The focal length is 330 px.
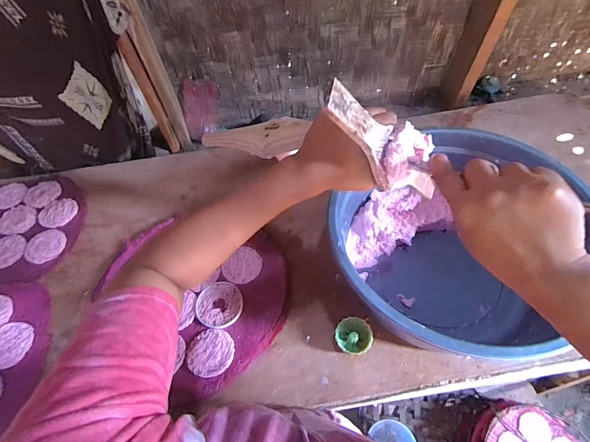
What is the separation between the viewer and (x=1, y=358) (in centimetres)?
58.3

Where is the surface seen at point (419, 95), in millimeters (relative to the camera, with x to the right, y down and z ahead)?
(411, -414, 1074)

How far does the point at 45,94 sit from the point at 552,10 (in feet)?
4.275

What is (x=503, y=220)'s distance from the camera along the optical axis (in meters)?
0.251

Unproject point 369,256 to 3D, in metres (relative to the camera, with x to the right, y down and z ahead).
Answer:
(0.152, 0.072, 0.665)

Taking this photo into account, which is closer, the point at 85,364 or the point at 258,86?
the point at 85,364

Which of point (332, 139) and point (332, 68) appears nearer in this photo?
point (332, 139)

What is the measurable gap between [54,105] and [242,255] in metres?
0.567

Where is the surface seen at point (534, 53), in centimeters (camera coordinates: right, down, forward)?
(74.4, -52.3, 101.3)

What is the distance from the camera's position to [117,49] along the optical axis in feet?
2.227

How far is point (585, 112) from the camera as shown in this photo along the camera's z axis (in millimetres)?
873

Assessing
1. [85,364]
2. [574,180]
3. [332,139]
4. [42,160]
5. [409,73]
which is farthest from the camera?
[409,73]

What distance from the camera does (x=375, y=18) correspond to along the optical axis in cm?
84.7

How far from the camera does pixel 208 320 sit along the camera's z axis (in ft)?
1.991

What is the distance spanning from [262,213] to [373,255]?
1.220 ft

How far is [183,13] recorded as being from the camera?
76.8cm

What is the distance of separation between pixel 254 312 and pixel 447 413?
816 millimetres

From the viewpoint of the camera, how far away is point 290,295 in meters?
0.632

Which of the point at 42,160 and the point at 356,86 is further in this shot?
the point at 356,86

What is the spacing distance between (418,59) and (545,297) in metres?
0.902

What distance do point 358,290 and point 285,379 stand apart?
224mm

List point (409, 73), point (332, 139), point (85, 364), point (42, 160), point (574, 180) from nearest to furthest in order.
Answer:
point (85, 364), point (332, 139), point (574, 180), point (42, 160), point (409, 73)

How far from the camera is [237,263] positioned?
66.5 centimetres
